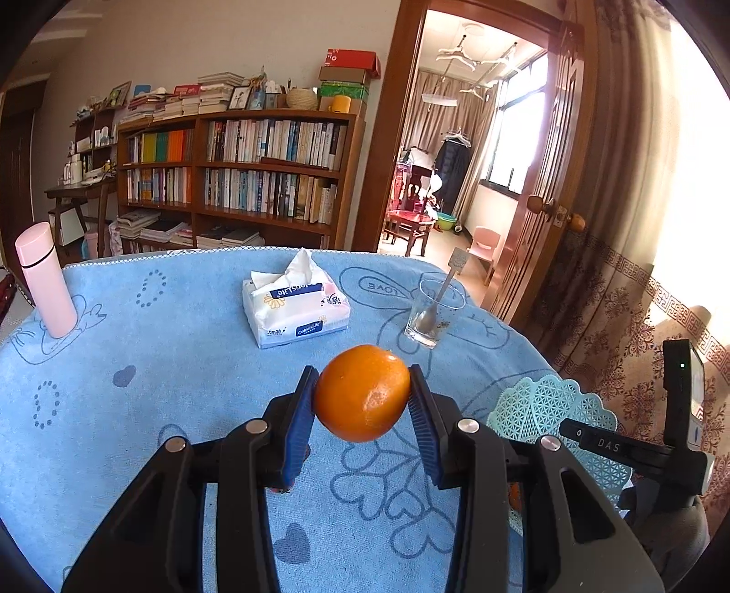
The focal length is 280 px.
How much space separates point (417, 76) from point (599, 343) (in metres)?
4.866

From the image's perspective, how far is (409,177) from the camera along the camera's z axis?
281.5 centimetres

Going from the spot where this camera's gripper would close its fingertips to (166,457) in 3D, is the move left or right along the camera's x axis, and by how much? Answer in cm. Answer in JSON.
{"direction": "left", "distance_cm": 5.2}

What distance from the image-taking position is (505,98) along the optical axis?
305.5 cm

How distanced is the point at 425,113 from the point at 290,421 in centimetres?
523.3

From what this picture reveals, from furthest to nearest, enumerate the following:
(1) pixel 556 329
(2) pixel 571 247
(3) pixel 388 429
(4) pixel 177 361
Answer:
(1) pixel 556 329
(2) pixel 571 247
(4) pixel 177 361
(3) pixel 388 429

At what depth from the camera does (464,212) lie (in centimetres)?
426.2

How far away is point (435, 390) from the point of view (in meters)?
0.320

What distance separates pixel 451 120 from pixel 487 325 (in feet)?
16.132

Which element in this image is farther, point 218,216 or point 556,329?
point 218,216

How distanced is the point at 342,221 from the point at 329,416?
3.987 ft

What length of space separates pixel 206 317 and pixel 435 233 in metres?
3.923

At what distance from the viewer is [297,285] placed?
0.355m

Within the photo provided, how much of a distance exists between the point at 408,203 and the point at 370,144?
1863 mm

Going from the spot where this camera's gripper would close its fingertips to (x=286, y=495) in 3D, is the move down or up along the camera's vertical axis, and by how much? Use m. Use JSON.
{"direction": "down", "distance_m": 0.129}

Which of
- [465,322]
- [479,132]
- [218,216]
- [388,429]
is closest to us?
[388,429]

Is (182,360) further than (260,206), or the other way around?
(260,206)

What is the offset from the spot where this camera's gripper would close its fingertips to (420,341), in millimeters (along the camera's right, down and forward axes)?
(84, 24, 262)

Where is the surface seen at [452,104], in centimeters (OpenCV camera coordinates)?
(148.6, -323.9, 362.3)

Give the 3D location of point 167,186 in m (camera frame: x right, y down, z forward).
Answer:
(-1.161, -0.680, 1.275)

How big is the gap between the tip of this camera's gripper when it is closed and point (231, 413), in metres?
0.186

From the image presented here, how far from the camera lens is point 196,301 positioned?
1.161ft

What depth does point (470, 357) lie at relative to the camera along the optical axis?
0.380m

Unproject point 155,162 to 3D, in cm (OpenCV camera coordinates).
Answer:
(-123.8, -83.1, 118.7)

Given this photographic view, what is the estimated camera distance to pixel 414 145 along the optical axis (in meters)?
4.348

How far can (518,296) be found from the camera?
2.482 ft

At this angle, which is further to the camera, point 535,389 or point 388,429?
point 535,389
